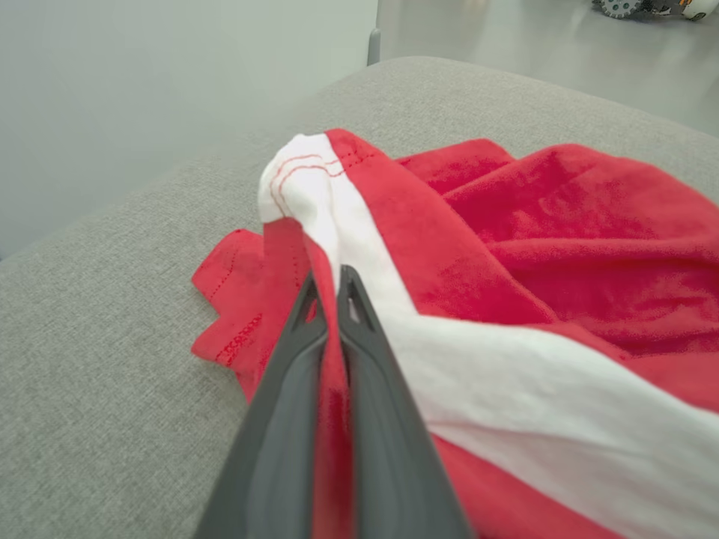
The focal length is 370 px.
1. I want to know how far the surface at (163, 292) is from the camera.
178 mm
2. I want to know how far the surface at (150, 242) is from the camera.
205 mm
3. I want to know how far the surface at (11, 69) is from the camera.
353 mm
